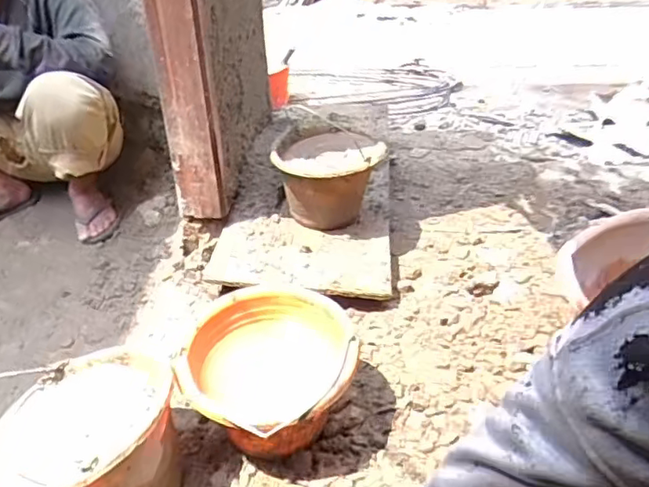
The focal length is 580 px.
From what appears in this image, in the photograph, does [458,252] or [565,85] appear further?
[565,85]

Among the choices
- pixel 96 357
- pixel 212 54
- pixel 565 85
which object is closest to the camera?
pixel 96 357

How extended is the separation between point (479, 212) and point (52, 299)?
3.308 ft

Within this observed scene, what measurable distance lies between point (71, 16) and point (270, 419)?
1.052 meters

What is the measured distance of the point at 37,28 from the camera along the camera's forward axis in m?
1.294

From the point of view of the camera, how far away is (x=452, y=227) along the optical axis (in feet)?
4.563

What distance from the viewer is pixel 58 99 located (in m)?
1.187

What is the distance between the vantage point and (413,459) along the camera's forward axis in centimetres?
80.1

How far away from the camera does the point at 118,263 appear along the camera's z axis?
1311 mm

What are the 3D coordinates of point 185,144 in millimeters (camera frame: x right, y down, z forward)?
(-280, -198, 1149)

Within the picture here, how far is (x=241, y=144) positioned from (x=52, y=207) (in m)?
0.598

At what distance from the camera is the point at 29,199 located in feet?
5.051

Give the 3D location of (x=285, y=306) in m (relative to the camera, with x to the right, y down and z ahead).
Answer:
(-0.060, 0.096, 0.892)

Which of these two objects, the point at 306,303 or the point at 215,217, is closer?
the point at 306,303

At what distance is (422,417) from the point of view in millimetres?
859

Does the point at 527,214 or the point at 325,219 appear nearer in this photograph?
the point at 325,219

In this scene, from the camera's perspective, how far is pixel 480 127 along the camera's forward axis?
1.999 metres

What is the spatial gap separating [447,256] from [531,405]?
102.6 cm

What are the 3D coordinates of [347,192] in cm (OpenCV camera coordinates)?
(4.7, -10.5, 119.4)

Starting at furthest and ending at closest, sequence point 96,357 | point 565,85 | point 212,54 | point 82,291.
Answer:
point 565,85, point 82,291, point 212,54, point 96,357

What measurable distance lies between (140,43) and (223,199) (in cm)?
60.9

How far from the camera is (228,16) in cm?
122.4

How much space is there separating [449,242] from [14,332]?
0.948 meters
